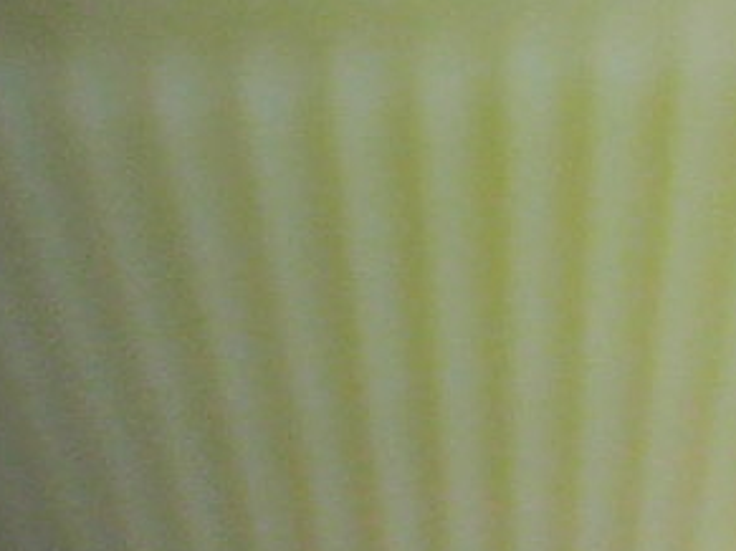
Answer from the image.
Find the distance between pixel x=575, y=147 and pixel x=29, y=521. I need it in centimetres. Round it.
5 centimeters
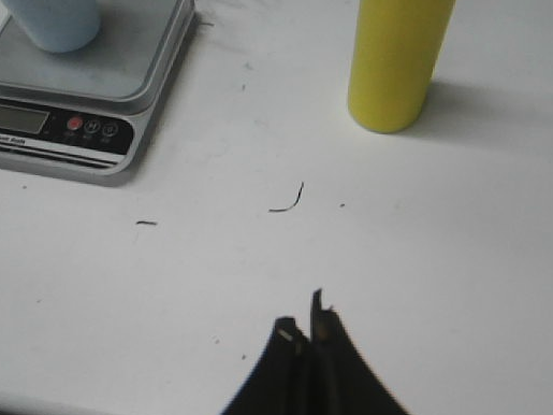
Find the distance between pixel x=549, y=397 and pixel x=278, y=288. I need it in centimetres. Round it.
19 centimeters
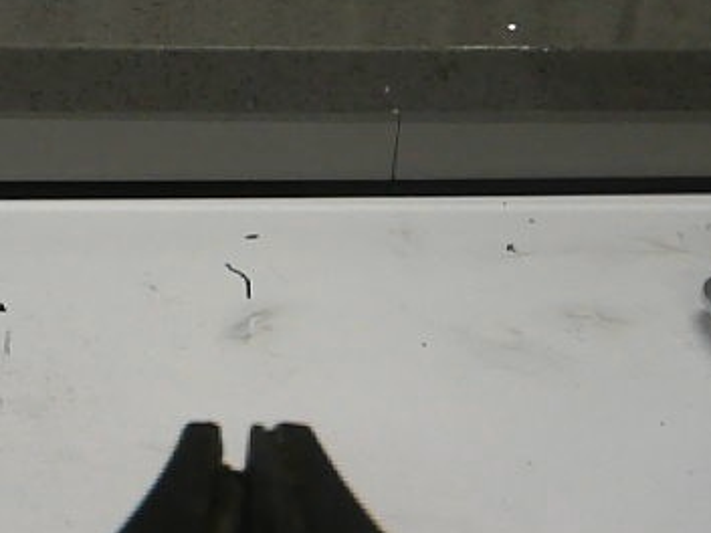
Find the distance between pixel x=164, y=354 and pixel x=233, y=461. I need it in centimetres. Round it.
8 centimeters
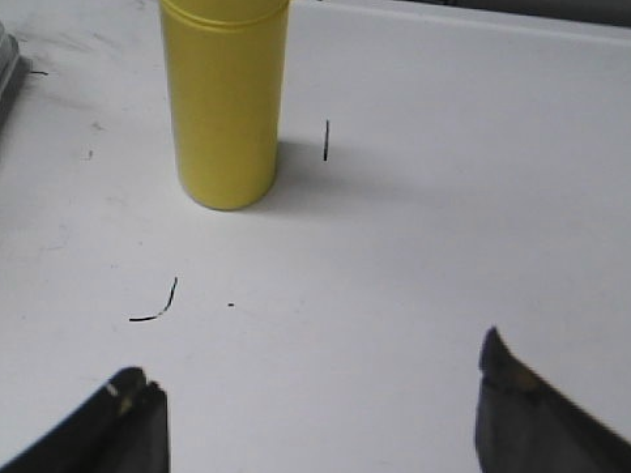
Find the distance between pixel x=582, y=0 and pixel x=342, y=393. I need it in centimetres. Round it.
40 centimeters
